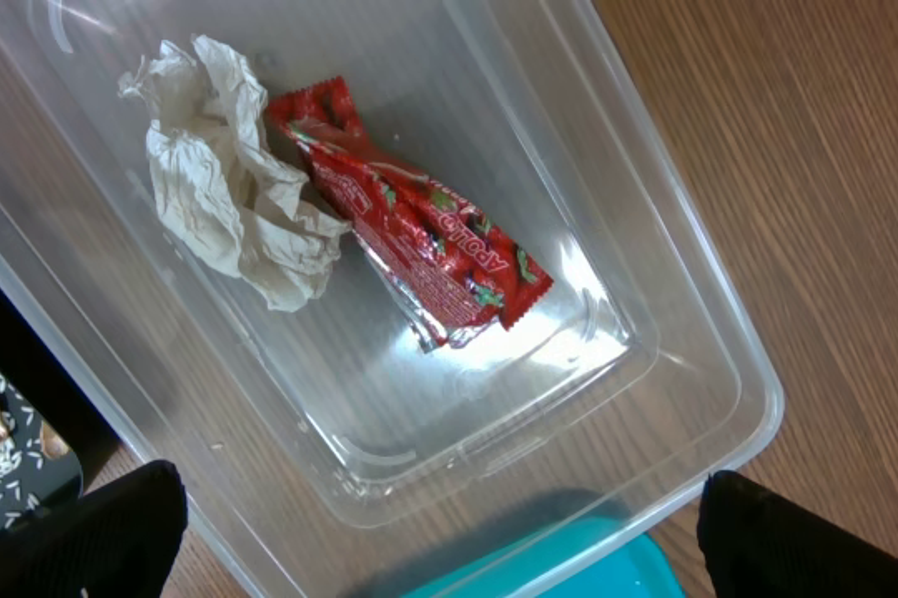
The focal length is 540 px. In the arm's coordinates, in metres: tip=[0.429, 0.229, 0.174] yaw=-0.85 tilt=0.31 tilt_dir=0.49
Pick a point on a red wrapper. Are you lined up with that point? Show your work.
Red wrapper: pixel (466, 281)
Spot straight below the gripper: (418, 321)
Gap right in the picture ≈ 0.020 m
Gap up in the picture ≈ 0.021 m
Picture right, in the arm's axes = (cos(yaw), sin(yaw)) = (cos(-0.85), sin(-0.85)) = (0.660, -0.751)
Picture up, in the arm's axes = (-sin(yaw), cos(yaw)) = (0.751, 0.660)
Move = gap right * picture right + gap up * picture up = 0.020 * (0.660, -0.751) + 0.021 * (0.751, 0.660) = (0.029, -0.001) m
Target = tip + move = (0.429, 0.229) + (0.029, -0.001) = (0.458, 0.228) m
Distance to move = sqrt(0.029^2 + (-0.001)^2) = 0.029 m
Lined up (within 0.02 m)? 0.029 >= 0.02, so no
